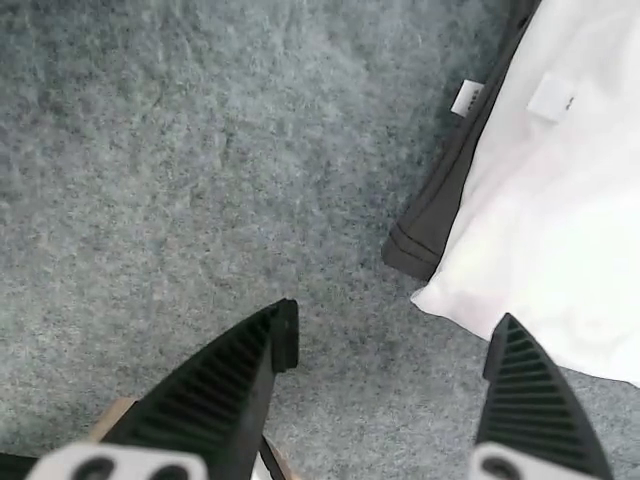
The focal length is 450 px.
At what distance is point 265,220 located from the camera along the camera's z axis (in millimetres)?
218

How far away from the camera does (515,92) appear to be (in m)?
0.163

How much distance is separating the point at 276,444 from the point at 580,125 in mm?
224

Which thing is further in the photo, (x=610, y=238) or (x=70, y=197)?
(x=70, y=197)

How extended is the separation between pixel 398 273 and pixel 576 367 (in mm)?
89

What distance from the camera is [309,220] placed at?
0.218 meters

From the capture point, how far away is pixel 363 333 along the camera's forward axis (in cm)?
24.2

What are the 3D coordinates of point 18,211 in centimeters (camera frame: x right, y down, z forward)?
(-14.7, -1.4, 21.3)

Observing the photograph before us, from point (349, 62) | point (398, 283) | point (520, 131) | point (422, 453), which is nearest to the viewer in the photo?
point (520, 131)

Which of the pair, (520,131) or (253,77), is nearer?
(520,131)

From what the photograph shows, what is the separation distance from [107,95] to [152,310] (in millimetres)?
106

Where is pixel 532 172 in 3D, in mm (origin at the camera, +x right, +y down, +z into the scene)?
(74, -25, 165)

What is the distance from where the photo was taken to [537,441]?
81mm

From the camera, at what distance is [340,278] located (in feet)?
0.754

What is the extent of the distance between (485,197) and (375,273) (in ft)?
0.247

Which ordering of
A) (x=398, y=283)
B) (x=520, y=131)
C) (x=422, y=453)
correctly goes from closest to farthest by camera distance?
(x=520, y=131)
(x=398, y=283)
(x=422, y=453)

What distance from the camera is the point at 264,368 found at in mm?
107

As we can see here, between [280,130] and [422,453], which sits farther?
[422,453]

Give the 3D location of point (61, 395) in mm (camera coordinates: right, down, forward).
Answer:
(-148, 86, 250)

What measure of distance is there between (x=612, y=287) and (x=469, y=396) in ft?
0.352

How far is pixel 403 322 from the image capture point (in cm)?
24.0

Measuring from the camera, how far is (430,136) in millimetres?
206

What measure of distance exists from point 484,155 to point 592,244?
5.4 cm
